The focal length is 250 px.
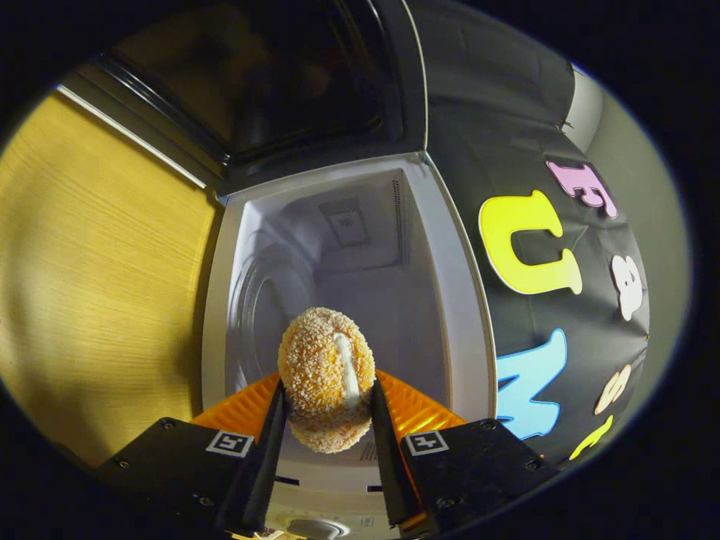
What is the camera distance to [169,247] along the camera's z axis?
6.45 inches

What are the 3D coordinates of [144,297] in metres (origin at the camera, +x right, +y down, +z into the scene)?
(-0.167, 0.024, 0.129)

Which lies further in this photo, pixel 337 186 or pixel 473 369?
pixel 337 186

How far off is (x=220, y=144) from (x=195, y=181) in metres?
0.053

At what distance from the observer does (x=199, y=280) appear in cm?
19.8

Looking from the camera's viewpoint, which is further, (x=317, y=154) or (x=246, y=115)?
(x=317, y=154)

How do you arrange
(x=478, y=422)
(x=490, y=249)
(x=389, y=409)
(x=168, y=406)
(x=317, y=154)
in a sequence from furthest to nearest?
(x=490, y=249) → (x=317, y=154) → (x=168, y=406) → (x=389, y=409) → (x=478, y=422)

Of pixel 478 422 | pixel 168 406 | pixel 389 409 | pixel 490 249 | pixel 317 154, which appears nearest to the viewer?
pixel 478 422

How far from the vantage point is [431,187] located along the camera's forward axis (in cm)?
18.8

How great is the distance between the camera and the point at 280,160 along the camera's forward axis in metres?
0.200

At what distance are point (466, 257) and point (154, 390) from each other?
0.863ft

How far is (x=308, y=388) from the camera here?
10.2 cm

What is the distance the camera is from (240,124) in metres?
0.150

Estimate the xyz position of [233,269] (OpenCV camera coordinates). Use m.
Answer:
(-0.113, -0.001, 0.194)

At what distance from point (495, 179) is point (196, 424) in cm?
75.1

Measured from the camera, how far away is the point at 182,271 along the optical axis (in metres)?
0.177

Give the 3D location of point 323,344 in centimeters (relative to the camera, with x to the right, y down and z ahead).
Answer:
(-1.8, 4.3, 11.5)

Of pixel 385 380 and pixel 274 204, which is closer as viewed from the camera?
pixel 385 380

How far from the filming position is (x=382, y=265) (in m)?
0.436

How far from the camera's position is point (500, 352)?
1.423ft

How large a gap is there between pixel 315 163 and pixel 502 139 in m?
0.690

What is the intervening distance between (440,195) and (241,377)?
9.54 inches

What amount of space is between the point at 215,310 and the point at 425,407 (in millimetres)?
181
